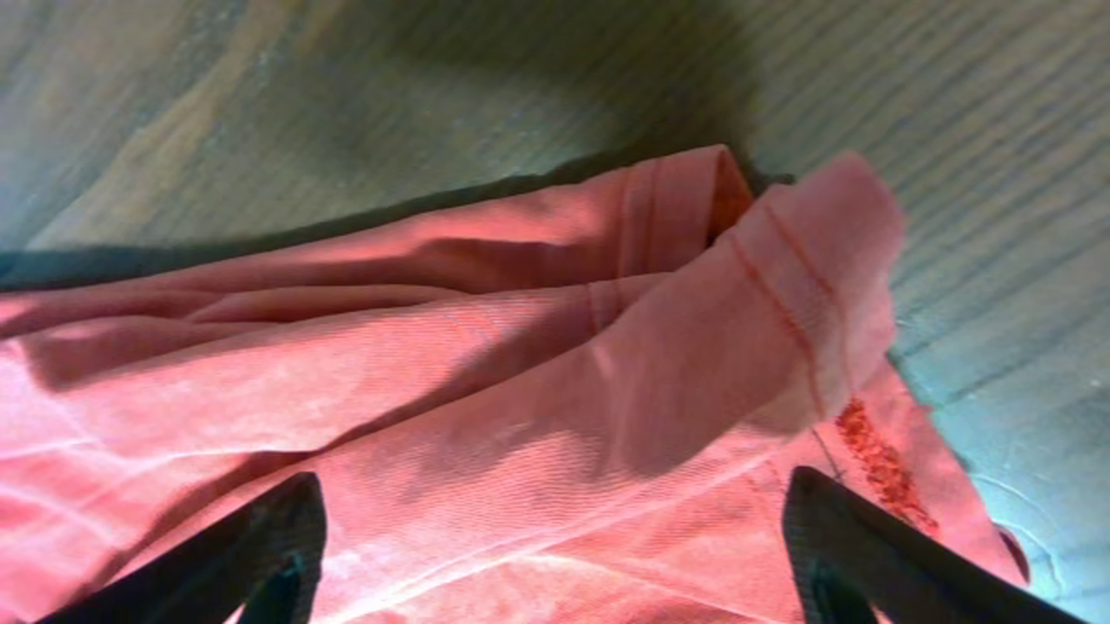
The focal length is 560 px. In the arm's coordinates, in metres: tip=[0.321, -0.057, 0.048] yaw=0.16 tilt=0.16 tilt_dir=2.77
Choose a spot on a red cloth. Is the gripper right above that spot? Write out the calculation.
Red cloth: pixel (552, 378)
Going straight down, the gripper lands at: (569, 420)
Error right in the picture: about -0.004 m
Error up in the picture: about 0.008 m
Picture right, in the arm's axes = (cos(yaw), sin(yaw)) = (cos(0.16), sin(0.16)) = (0.987, 0.159)
Picture up, in the arm's axes = (-sin(yaw), cos(yaw)) = (-0.159, 0.987)
Move = error right * picture right + error up * picture up = -0.004 * (0.987, 0.159) + 0.008 * (-0.159, 0.987) = (-0.005, 0.007) m
Target = tip + move = (0.321, -0.057) + (-0.005, 0.007) = (0.316, -0.050) m
Length of the move = sqrt((-0.005)^2 + 0.007^2) = 0.009 m
Lined up (within 0.02 m)? 0.009 < 0.02, so yes
